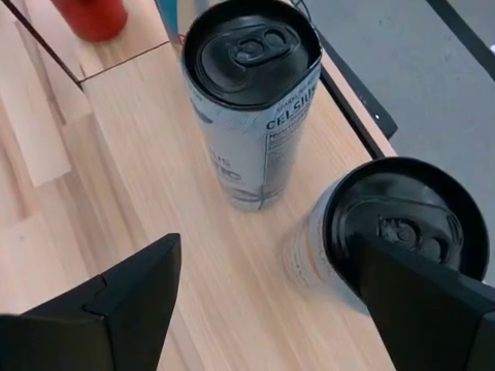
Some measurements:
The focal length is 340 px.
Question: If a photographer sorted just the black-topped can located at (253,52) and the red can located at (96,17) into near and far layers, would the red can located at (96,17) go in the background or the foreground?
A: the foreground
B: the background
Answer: B

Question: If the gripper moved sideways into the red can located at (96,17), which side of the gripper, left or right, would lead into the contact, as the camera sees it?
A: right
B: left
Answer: B

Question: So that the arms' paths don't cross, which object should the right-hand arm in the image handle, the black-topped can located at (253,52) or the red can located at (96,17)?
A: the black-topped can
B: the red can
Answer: A

